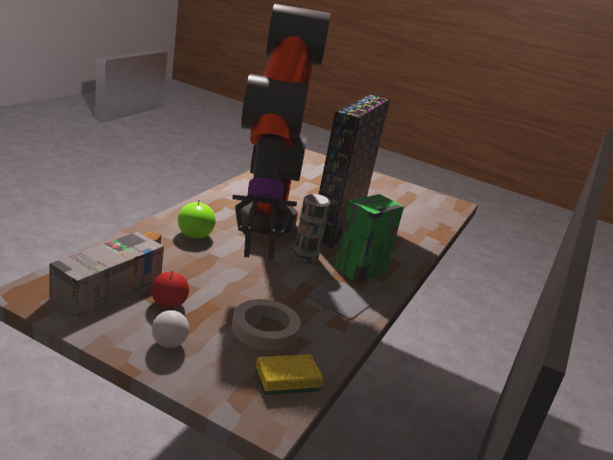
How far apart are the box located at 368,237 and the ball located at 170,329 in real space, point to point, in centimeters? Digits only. 43.9
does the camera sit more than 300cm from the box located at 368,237 No
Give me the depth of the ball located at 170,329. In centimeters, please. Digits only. 92.7
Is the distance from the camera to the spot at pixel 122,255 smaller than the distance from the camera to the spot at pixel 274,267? Yes
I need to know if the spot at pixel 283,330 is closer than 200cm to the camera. Yes
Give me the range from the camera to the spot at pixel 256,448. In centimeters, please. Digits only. 81.4
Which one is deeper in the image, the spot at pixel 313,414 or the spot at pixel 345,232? spot at pixel 345,232
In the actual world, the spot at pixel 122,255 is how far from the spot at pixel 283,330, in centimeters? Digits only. 29.9
